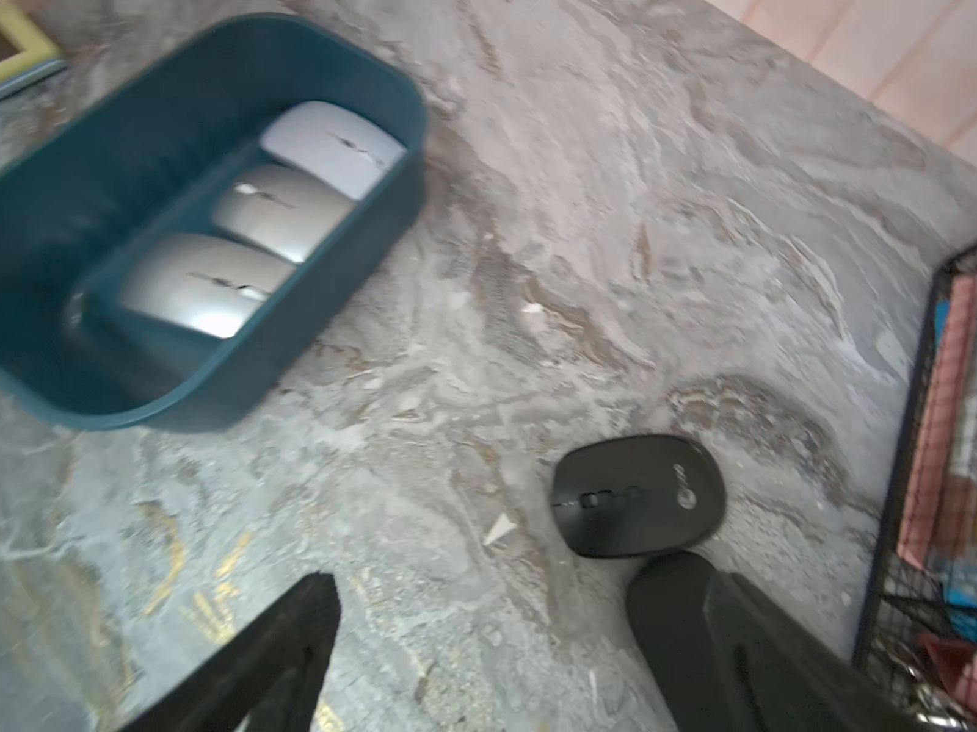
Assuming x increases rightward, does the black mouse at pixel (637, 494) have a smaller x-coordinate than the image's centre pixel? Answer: no
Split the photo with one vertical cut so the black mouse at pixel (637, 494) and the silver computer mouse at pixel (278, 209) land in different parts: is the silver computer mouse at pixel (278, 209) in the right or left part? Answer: left
